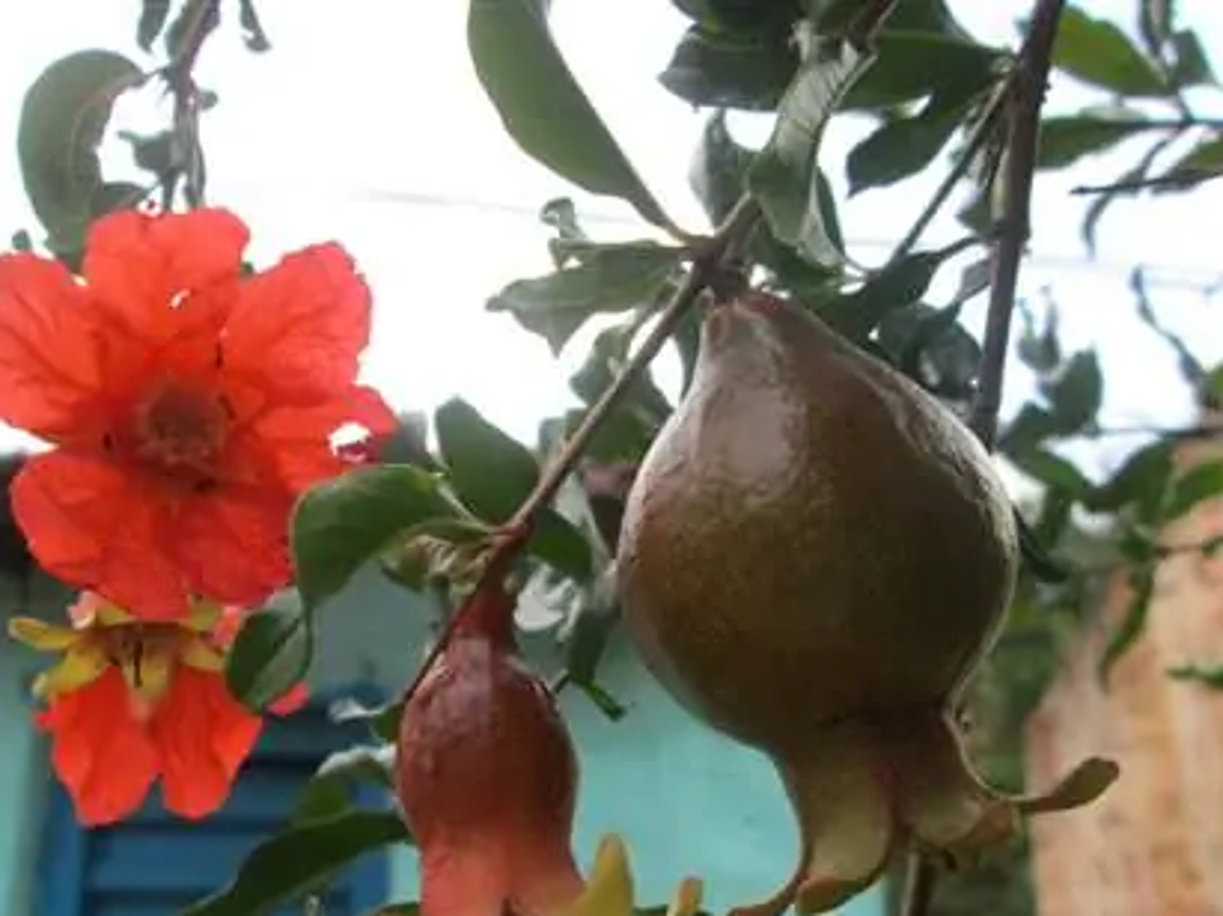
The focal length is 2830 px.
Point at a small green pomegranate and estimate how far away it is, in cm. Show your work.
Location: (828, 590)
Edges: (739, 298), (900, 840)
Size in the image = sqrt((900 - 739)^2 + (840 - 298)^2) = 565 px
Physical size ≈ 6.1 cm
Distance from the camera = focal length * physical size / size in the image = 2830 * 6.1 / 565 = 30.6 cm
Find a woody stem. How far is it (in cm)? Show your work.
Location: (602, 408)
Edges: (412, 688), (751, 200)
Size in the image = sqrt((751 - 412)^2 + (688 - 200)^2) = 594 px
Physical size ≈ 7.1 cm
Distance from the camera = focal length * physical size / size in the image = 2830 * 7.1 / 594 = 33.8 cm
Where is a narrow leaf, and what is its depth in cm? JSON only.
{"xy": [263, 896], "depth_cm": 39.0}
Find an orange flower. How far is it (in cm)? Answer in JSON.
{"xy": [165, 400], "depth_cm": 35.5}
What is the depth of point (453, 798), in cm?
32.1
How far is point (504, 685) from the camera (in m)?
0.325
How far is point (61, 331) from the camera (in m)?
0.348
